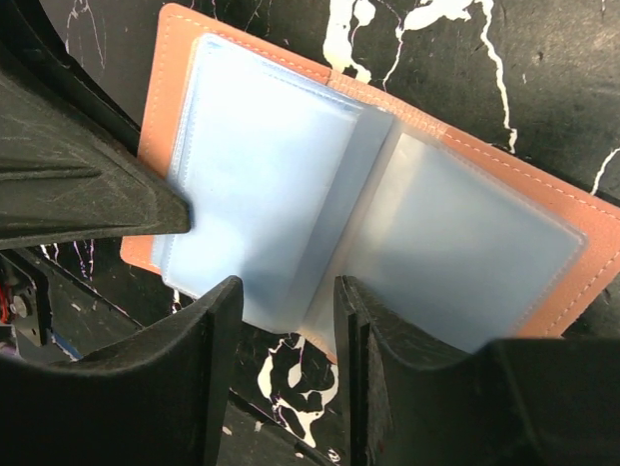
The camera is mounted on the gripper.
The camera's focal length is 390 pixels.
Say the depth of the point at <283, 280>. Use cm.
15.2 centimeters.
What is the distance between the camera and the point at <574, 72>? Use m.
0.102 meters.
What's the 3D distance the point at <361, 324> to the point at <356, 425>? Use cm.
3.2 centimeters.
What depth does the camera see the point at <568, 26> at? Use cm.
10.1 centimeters.
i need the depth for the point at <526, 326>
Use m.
0.120 meters.
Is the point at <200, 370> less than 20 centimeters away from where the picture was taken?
Yes.
